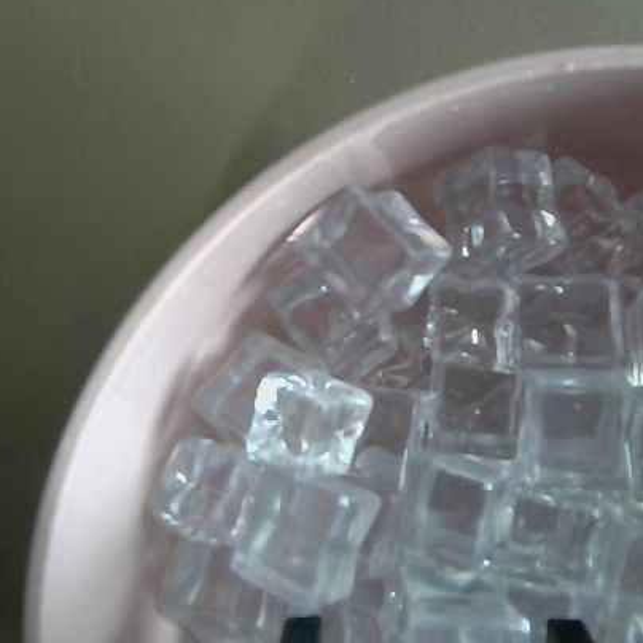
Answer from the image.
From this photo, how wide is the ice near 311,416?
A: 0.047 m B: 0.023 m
B
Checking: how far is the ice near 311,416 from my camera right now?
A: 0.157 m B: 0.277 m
A
